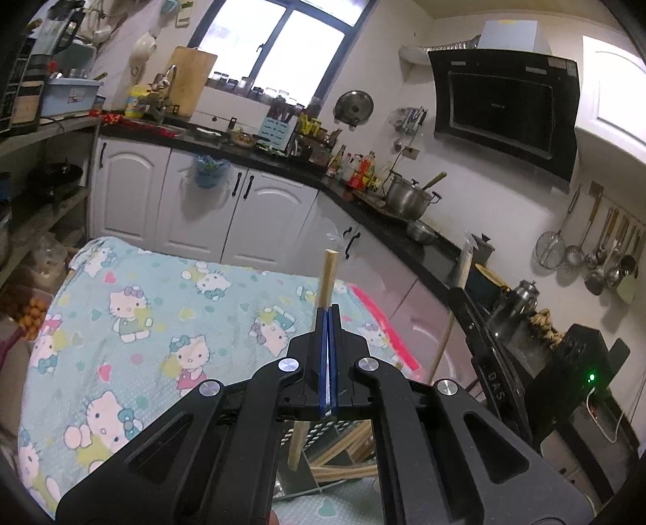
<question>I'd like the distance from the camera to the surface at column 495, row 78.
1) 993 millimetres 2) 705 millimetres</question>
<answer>2</answer>
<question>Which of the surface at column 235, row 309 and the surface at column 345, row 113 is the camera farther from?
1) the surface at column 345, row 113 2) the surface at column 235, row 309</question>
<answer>1</answer>
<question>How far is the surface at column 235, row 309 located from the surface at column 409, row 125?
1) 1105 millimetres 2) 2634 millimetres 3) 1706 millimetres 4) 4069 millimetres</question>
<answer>3</answer>
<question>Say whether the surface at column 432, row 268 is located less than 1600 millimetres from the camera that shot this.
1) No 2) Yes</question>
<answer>2</answer>
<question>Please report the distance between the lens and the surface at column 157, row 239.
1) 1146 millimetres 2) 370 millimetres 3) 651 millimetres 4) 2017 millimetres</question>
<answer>1</answer>
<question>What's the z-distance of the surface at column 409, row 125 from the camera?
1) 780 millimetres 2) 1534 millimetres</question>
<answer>2</answer>
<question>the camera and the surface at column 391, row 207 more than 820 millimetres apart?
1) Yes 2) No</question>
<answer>1</answer>
